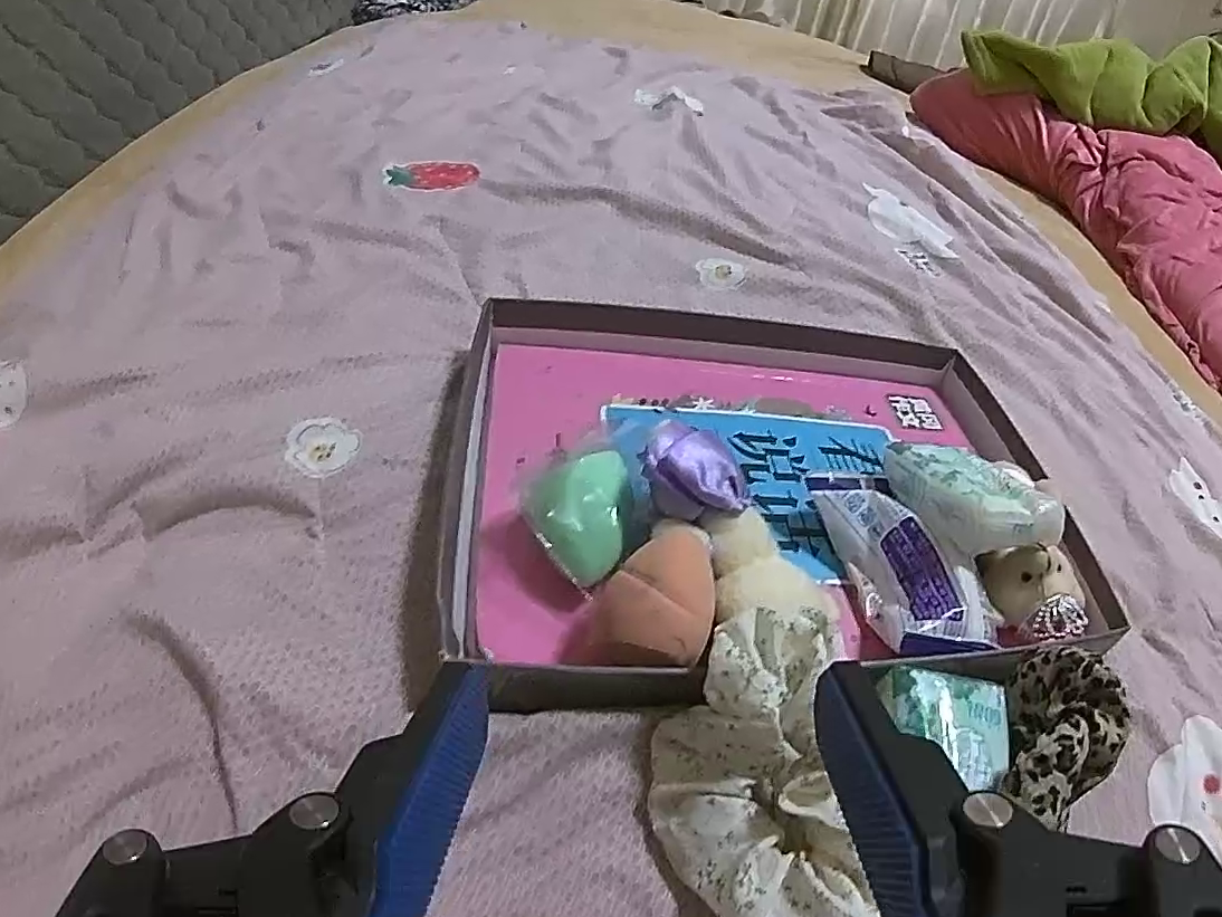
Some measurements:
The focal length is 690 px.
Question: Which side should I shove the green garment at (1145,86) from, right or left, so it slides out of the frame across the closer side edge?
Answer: left

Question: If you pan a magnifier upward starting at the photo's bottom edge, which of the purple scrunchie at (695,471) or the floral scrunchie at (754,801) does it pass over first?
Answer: the floral scrunchie

